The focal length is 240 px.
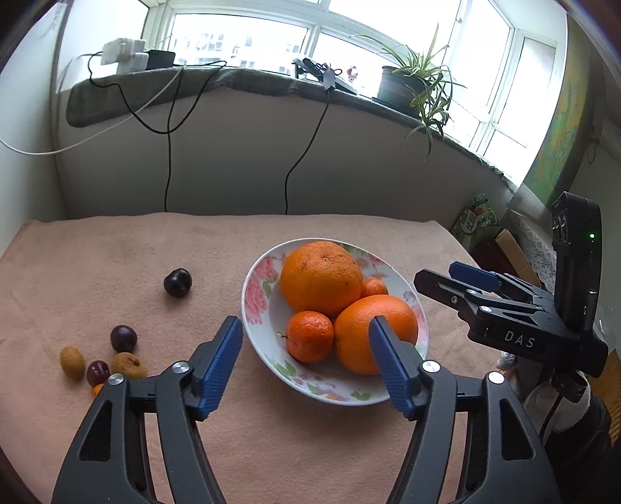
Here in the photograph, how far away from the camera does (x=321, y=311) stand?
18.8 centimetres

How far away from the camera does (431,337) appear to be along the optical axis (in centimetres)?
23.9

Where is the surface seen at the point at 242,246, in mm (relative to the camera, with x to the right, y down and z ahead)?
(-74, -13, 274)

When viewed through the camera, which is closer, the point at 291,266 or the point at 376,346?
the point at 376,346

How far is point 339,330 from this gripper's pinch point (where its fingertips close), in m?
0.050

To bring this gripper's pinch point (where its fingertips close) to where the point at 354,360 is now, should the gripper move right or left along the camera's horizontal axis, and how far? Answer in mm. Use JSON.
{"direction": "right", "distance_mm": 35}

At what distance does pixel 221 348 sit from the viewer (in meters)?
0.087

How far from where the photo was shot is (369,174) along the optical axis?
0.514 metres

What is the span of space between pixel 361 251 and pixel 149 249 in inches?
9.65

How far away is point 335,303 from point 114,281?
0.723 ft

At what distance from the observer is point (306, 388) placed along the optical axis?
0.144 meters

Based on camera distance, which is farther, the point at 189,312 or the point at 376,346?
the point at 189,312

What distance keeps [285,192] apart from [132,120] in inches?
13.06

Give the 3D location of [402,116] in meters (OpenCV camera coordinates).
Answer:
(0.215, -0.314, 0.434)

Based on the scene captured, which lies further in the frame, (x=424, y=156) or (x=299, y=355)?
(x=424, y=156)

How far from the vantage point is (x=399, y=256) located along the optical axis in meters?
0.341

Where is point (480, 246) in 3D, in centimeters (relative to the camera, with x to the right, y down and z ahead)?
(65.8, -4.3, 72.3)

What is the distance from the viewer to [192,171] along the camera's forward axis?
0.374 meters

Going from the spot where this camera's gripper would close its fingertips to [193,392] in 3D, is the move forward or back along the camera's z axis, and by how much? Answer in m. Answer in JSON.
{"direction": "back", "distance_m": 0.065}

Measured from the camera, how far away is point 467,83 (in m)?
1.082

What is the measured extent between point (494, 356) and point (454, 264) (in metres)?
0.167

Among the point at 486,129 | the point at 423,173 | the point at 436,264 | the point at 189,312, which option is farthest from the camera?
the point at 486,129

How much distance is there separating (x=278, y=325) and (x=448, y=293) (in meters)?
0.136

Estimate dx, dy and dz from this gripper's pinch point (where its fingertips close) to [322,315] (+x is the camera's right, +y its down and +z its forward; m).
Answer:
(0.013, 0.009, 0.045)

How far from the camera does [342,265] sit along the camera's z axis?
197mm

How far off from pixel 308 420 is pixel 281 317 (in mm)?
92

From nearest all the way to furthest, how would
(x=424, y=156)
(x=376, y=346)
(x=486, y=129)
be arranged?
(x=376, y=346) < (x=424, y=156) < (x=486, y=129)
